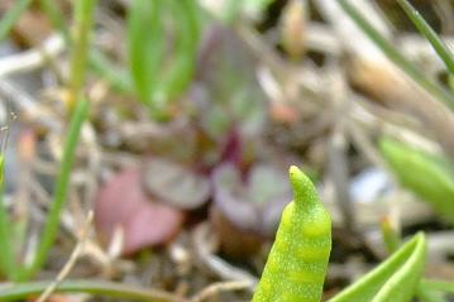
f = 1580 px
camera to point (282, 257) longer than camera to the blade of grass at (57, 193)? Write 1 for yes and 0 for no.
0
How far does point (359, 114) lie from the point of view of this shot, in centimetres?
The camera is 25.7 cm from point (359, 114).
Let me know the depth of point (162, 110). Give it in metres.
It's 0.241 m away.
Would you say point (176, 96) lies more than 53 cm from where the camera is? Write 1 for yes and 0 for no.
0
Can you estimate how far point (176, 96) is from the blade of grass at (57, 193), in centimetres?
Estimated: 5.1 cm.
